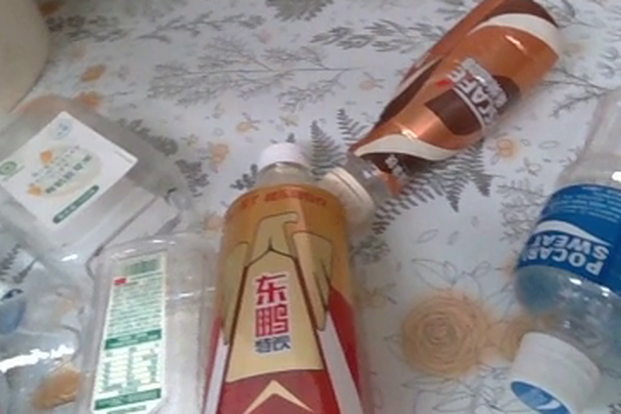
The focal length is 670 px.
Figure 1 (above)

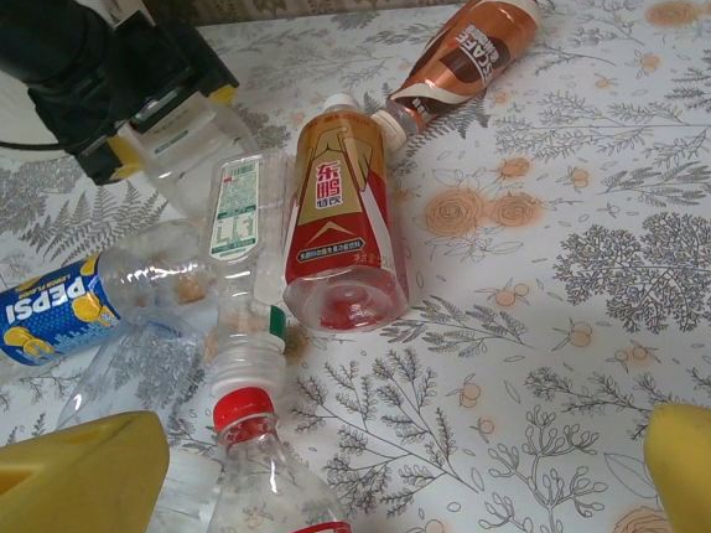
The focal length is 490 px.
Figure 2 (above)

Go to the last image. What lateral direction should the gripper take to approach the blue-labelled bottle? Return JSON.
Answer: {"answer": "left"}
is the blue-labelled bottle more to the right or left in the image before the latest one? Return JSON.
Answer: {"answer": "right"}
